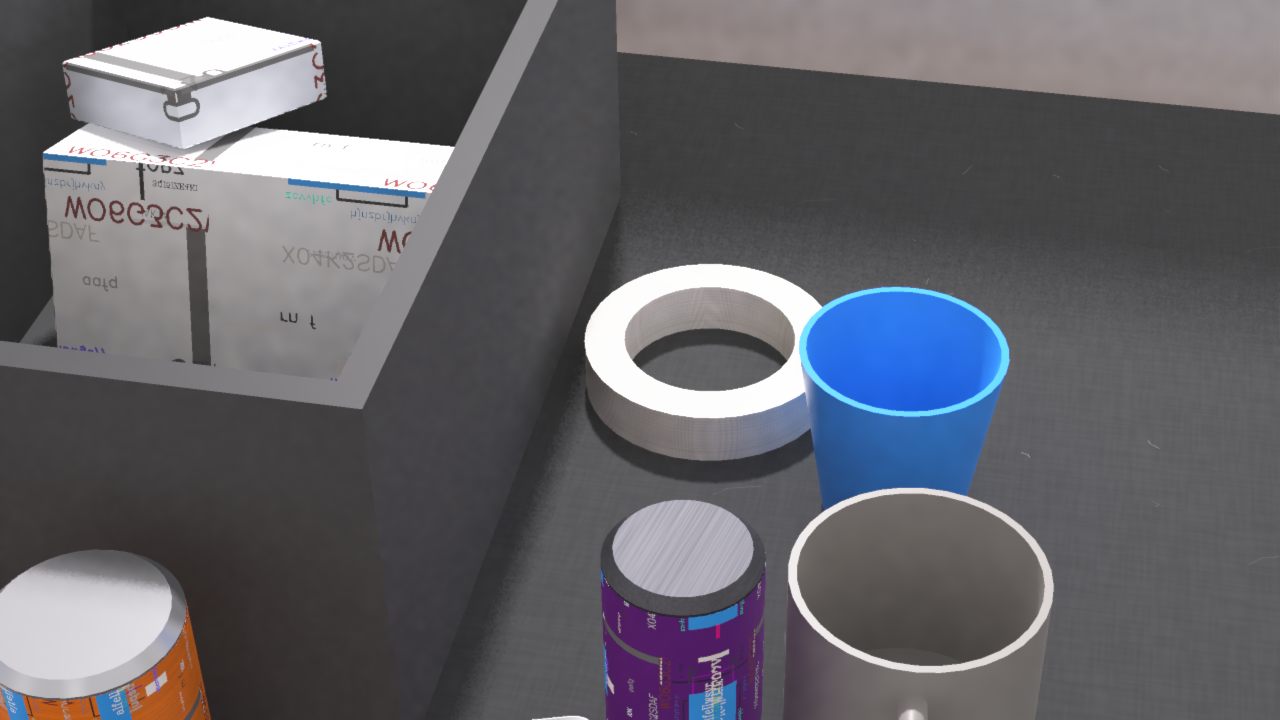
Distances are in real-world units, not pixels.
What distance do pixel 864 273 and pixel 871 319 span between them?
14.7cm

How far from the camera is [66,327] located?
93.9cm

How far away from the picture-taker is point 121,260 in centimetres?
92.0

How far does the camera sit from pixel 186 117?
0.908 metres

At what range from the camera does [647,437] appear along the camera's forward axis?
35.99 inches

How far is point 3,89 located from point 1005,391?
1.523 ft

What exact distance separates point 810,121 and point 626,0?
0.570 ft

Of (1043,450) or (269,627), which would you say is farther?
(1043,450)

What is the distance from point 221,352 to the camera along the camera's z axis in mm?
928

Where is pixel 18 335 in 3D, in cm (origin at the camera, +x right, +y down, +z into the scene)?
(-28.7, -1.1, 97.9)

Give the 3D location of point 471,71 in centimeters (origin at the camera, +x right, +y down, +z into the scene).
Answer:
(-8.2, -14.0, 103.1)

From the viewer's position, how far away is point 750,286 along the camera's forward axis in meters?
0.970

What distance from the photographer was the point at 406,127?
41.69 inches

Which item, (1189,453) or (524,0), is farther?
(524,0)

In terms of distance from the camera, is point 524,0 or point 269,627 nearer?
point 269,627

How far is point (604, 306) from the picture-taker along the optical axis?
0.960m

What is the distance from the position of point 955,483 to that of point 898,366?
2.50 inches
